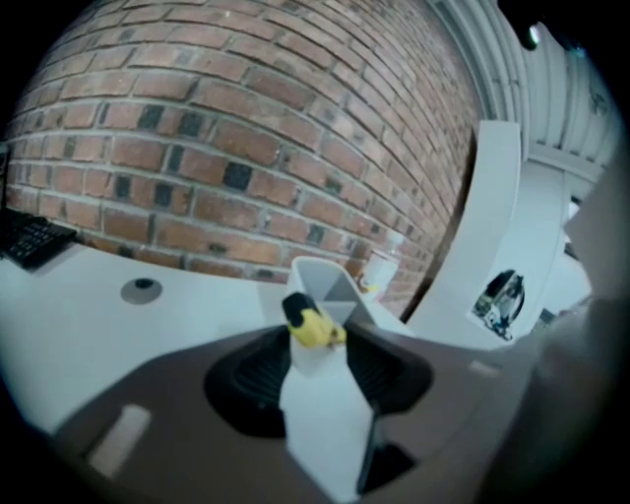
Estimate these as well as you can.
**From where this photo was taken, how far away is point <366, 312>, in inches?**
6.9

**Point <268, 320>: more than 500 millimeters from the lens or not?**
no

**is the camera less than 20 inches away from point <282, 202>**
yes

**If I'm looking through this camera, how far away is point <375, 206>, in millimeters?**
353

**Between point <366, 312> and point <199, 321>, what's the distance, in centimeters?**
20.4

